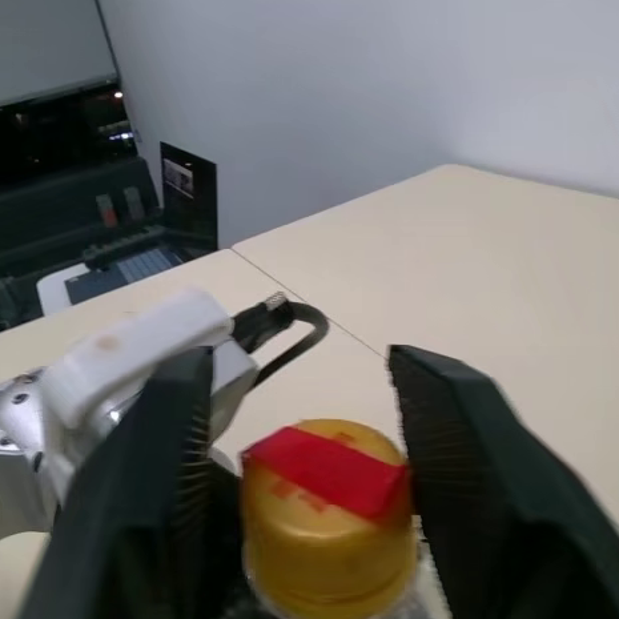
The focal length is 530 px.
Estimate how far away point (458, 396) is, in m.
0.083
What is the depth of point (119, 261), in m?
1.164
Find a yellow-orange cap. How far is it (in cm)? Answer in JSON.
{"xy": [329, 538], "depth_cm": 7.8}
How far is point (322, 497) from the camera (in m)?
0.083
